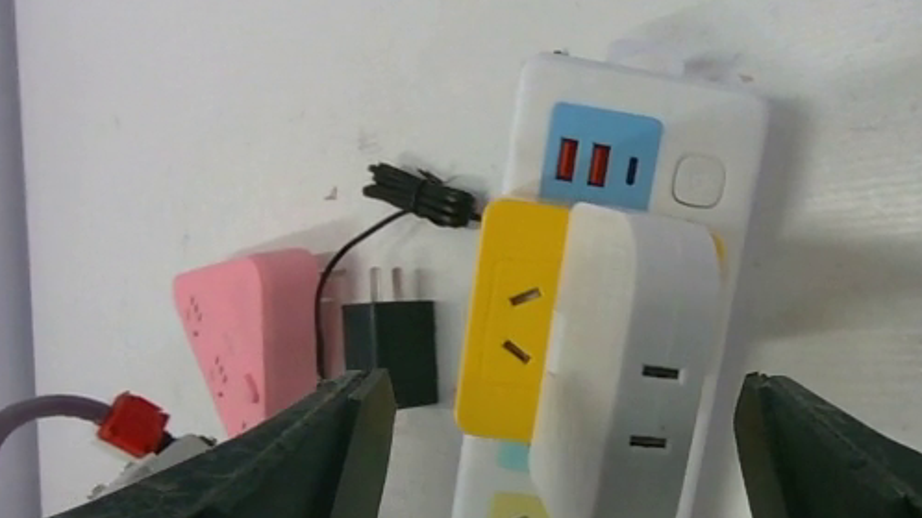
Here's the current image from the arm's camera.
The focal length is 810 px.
Question: Relative to the black adapter located at (389, 328), does the yellow cube adapter located at (504, 337) belong to the foreground or the background of the shot?
Answer: the foreground

Question: Gripper's leading side when heading for the black adapter located at (389, 328), camera view: right or left?
Answer: left

